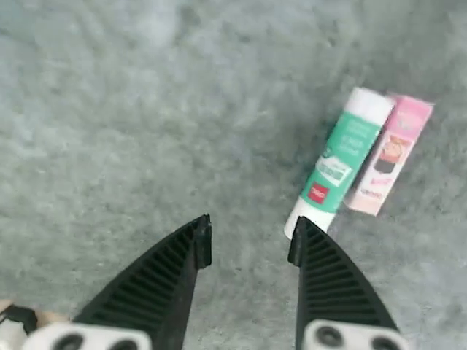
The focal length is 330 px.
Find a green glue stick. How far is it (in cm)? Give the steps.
Pixel: (362, 119)
Endpoints: (319, 158), (355, 176)
Apparent size = √((355 - 319)² + (176 - 158)²) = 40 px
Actual size ≈ 2.0 cm
Depth = focal length · actual size / apparent size = 330 · 2.0 / 40 = 16.5 cm
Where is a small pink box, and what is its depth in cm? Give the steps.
Pixel: (411, 113)
Endpoints: (363, 212), (413, 97)
Apparent size = √((413 - 363)² + (212 - 97)²) = 125 px
Actual size ≈ 6.2 cm
Depth = focal length · actual size / apparent size = 330 · 6.2 / 125 = 16.4 cm
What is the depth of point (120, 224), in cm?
18.3
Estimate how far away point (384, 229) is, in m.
0.193
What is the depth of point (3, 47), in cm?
15.4
